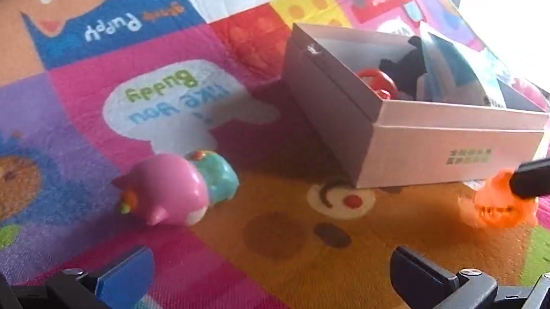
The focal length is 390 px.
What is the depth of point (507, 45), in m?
2.368
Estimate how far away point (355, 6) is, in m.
0.531
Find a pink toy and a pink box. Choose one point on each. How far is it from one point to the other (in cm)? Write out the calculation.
Pink toy: at (164, 189), depth ≈ 19.7 cm
Pink box: at (384, 143), depth ≈ 25.2 cm
Offset in the image plane ≈ 13.5 cm
Depth offset = 25.2 − 19.7 = 5.5 cm
Distance = √(offset in the image plane² + depth offset²) = √(13.5² + 5.5²) = 14.6 cm
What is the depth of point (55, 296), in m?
0.081
